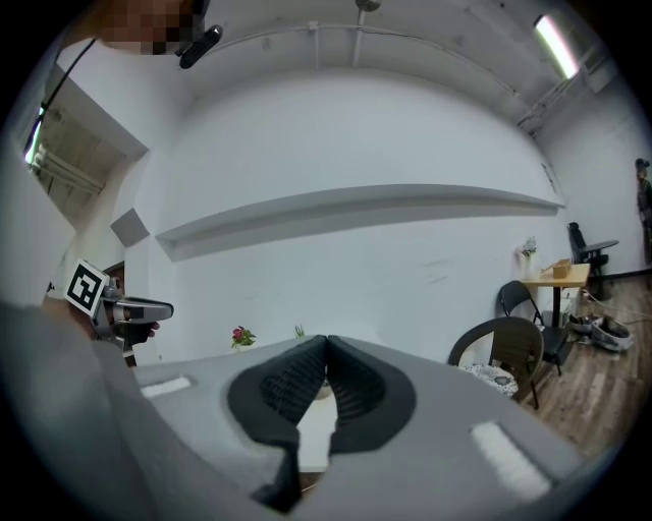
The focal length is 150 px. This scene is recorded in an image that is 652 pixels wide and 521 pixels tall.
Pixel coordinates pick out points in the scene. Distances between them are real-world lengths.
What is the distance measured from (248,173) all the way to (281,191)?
0.244m

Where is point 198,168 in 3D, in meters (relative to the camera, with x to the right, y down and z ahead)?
(-0.818, -0.574, 0.716)

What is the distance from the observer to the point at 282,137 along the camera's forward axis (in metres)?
0.738

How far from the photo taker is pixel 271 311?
2.513 feet

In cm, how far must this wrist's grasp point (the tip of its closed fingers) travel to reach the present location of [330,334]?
73.2

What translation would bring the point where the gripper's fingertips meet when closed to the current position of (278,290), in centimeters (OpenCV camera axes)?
(-25.0, 11.4, 67.5)

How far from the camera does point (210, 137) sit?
75.6cm

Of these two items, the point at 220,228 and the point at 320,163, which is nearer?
the point at 320,163

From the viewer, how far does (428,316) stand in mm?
770

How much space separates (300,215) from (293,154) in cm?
33.7

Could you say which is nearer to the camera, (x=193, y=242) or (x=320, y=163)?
(x=320, y=163)

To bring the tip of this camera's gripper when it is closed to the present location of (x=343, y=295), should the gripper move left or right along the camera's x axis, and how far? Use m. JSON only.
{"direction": "right", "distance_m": 0.092}

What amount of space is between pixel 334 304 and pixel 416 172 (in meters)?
0.845

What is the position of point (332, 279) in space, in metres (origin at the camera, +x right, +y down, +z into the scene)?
(0.027, 0.107, 0.792)

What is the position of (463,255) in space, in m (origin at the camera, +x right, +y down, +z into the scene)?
(0.894, -0.020, 0.820)

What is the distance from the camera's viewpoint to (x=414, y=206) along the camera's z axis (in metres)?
0.855

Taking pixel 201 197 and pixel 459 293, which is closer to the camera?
pixel 201 197

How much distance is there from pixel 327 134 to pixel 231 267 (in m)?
0.938

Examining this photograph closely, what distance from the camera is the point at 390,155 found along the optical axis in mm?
723

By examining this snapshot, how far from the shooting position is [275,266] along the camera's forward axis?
0.797m

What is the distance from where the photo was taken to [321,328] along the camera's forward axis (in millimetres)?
759

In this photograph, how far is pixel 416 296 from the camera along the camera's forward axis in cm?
78.5

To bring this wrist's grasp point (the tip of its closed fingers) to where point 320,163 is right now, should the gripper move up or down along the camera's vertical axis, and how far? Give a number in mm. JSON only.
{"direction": "up", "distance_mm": 540}

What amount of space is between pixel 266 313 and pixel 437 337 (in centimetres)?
101.0

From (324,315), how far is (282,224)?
54.6 centimetres
